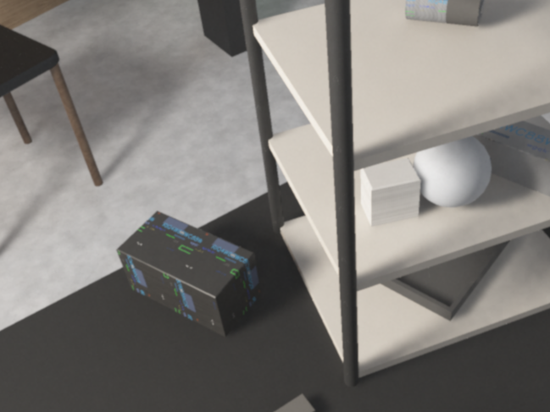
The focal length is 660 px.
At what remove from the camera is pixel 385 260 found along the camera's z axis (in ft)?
1.802

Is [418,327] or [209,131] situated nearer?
[418,327]

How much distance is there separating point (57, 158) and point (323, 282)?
5.469 feet

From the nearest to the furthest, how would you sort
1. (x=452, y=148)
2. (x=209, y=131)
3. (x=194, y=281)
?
(x=452, y=148)
(x=194, y=281)
(x=209, y=131)

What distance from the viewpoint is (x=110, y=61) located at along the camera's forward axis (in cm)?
258.5

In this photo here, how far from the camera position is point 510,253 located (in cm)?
71.0

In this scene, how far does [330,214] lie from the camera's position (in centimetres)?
59.4

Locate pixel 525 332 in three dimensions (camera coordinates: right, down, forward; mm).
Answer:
(248, 125, 648)

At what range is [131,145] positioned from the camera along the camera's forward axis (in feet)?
7.161

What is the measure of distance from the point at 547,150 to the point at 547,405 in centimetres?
23.0

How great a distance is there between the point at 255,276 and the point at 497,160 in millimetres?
268

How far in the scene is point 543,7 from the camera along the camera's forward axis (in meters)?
0.564

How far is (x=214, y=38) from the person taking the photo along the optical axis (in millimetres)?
2571

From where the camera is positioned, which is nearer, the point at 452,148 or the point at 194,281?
the point at 452,148

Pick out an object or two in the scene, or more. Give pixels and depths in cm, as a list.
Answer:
- battery (445, 2): 53.7 cm
- block (390, 192): 55.2 cm
- box (191, 271): 66.1 cm

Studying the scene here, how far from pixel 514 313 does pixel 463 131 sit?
0.901 feet

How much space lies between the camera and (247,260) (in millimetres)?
665

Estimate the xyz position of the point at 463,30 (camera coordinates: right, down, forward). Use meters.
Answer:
(0.159, -0.148, 0.549)
